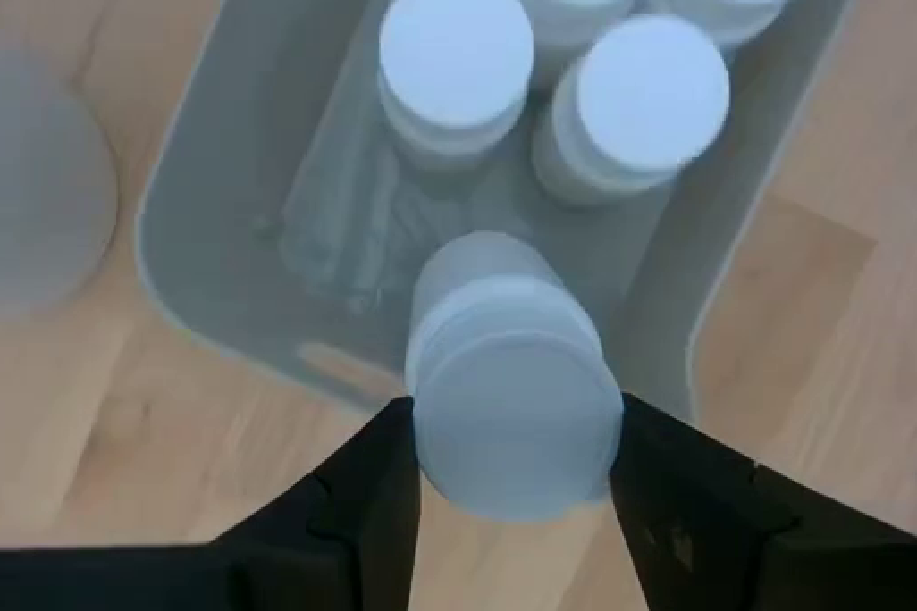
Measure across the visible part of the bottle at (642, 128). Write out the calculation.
True size ≈ 3.5 cm
Endpoints: (578, 62), (681, 169)
Size in the image = sqrt((681 - 578)^2 + (169 - 62)^2) = 149 px
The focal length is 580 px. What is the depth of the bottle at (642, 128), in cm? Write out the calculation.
Distance from the camera = focal length * true size / size in the image = 580 * 3.5 / 149 = 13.6 cm
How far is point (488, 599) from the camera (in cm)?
22.2
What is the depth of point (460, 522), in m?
0.22
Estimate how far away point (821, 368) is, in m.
0.21
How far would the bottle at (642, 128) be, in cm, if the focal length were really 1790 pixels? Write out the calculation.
Distance from the camera = focal length * true size / size in the image = 1790 * 3.5 / 149 = 42.0 cm
